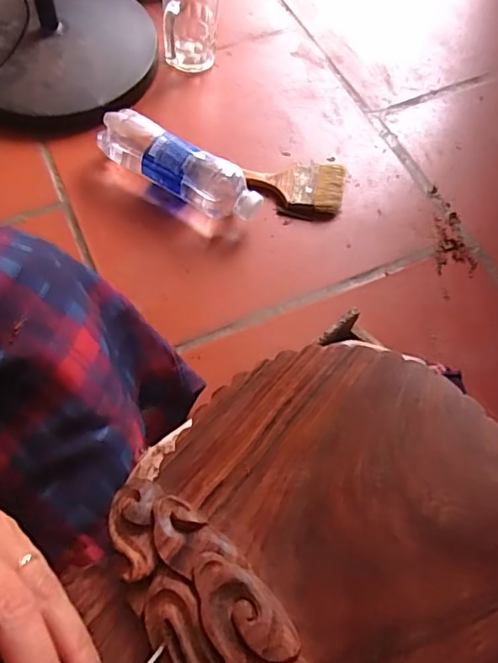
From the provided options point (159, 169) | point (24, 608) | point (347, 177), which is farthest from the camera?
point (347, 177)

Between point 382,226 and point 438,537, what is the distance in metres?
0.454

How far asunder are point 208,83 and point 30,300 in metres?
0.506

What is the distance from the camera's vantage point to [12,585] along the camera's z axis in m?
0.213

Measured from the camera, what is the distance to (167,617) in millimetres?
244

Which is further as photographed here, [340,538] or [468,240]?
[468,240]

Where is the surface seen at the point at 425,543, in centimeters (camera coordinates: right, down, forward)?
(7.5, 9.0, 24.8)

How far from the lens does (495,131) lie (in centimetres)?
70.9

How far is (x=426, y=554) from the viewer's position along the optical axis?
0.246 metres

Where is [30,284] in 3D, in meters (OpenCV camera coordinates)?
(-0.149, -0.033, 0.357)

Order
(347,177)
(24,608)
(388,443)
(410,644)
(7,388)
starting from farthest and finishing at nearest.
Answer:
(347,177) > (7,388) > (388,443) > (410,644) > (24,608)

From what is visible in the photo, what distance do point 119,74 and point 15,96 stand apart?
13.2 cm

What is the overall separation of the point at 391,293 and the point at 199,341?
217mm

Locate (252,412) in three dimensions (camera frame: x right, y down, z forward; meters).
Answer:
(0.001, 0.042, 0.296)

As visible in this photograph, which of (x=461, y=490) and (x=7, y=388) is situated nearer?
(x=461, y=490)

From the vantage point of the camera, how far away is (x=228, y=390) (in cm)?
30.6

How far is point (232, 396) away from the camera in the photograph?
0.996 feet

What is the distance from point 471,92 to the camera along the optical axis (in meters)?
0.743

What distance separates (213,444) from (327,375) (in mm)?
71

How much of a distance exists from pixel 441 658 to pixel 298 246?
451mm

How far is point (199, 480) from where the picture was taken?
0.284 metres

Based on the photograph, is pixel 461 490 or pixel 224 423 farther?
pixel 224 423

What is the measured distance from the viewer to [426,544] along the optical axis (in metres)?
0.248
